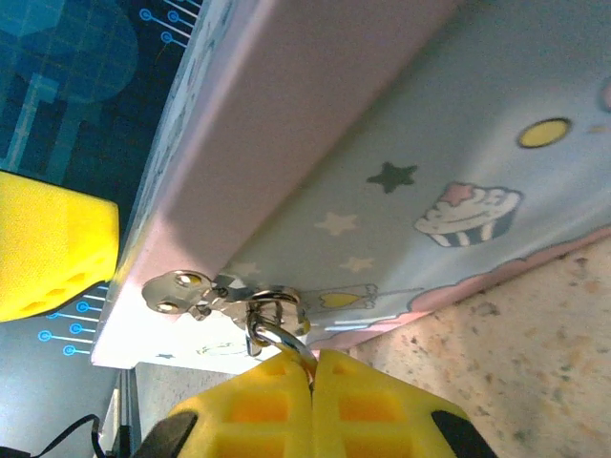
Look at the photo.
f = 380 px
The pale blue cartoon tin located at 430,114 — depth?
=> Its depth is about 1.8 in.
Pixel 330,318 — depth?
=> Approximately 3.9 in.
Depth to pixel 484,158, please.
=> Estimated at 2.0 in.
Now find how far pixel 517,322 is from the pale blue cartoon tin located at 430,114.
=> Somewhere around 2.4 in.
